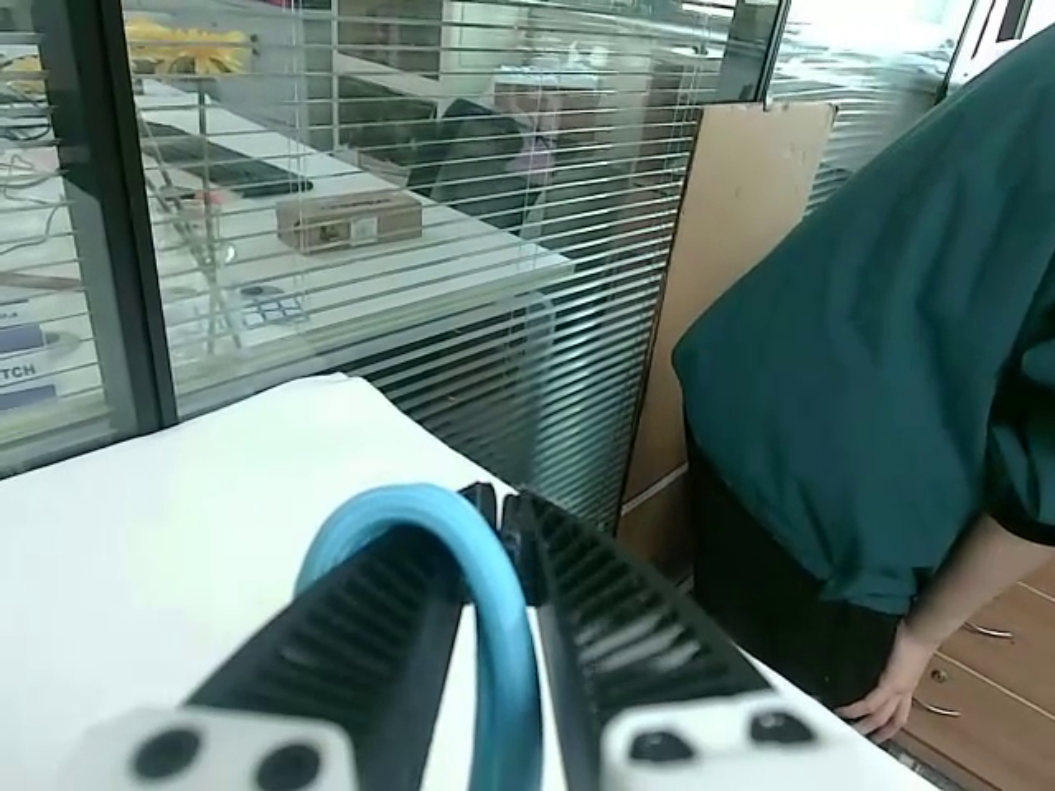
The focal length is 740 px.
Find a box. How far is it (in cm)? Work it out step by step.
Pixel: (348, 219)
Opposite edges: (346, 193), (353, 247)
Size in pixels = sqrt((353 - 346)^2 + (247 - 193)^2) = 54 px
Actual size: about 5.5 cm
Depth = focal length * actual size / size in pixels = 740 * 5.5 / 54 = 75.4 cm
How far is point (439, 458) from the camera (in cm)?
66.8
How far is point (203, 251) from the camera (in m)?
0.66
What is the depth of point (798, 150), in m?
1.35
